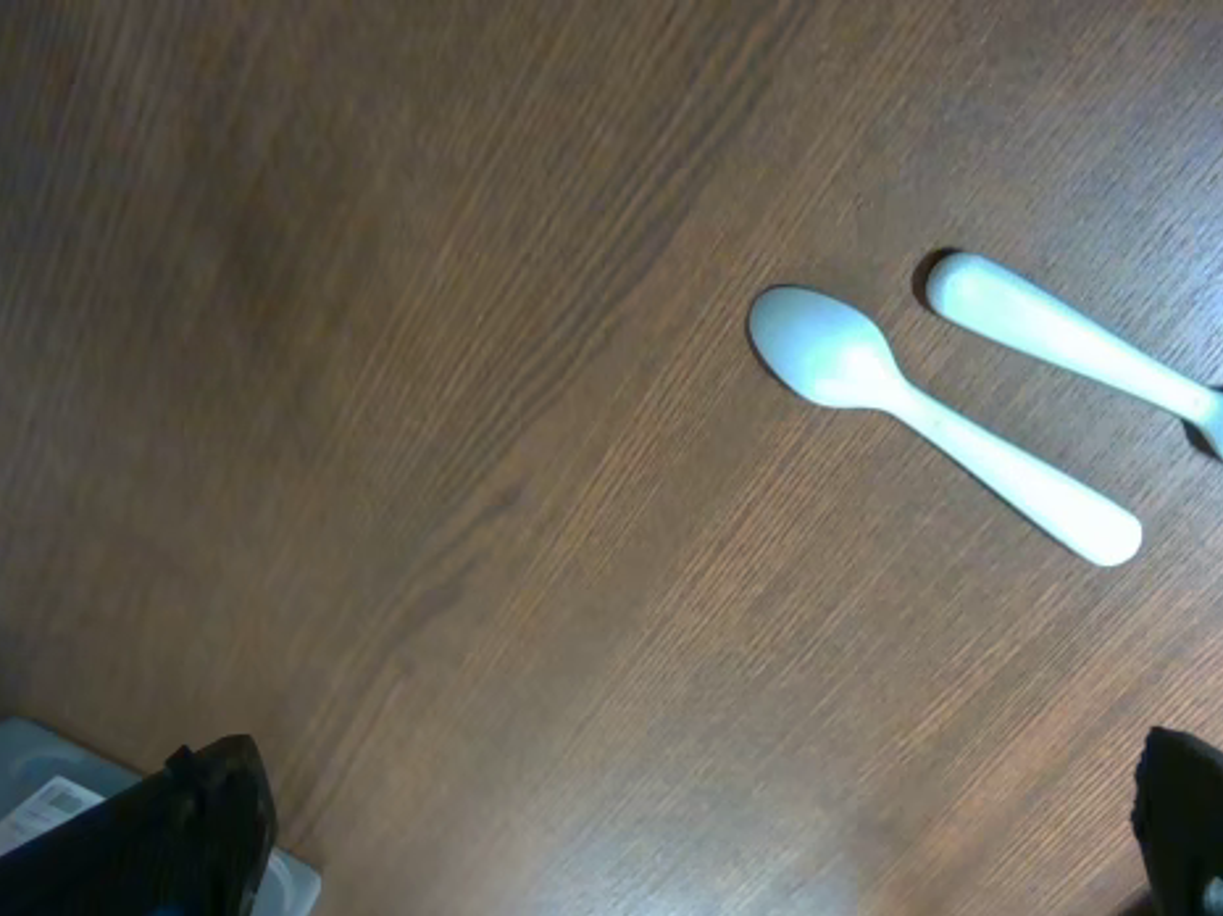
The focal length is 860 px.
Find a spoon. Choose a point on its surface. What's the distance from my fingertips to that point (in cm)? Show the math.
Where the fingertips would meet: pixel (679, 784), depth ≈ 9.5 cm
Spoon: pixel (821, 343), depth ≈ 28.2 cm
Ahead = object depth − fingertip depth = 28.2 − 9.5 = 18.7 cm
Right of the fingertips ≈ 4.7 cm
Down from the fingertips ≈ -7.7 cm
Distance = √(ahead² + right² + down²) = √(18.7² + 4.7² + (-7.7)²) = 20.8 cm
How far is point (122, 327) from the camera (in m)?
0.32
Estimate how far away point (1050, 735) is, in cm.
33.5
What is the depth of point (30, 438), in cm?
33.9
